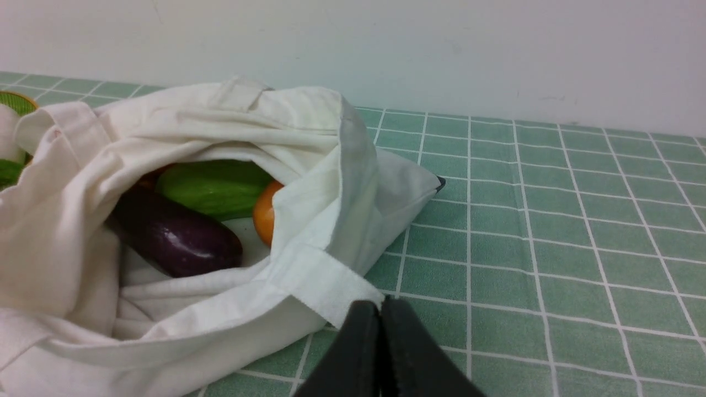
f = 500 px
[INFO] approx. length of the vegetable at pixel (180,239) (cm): 8.5
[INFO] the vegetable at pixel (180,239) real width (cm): 4.0
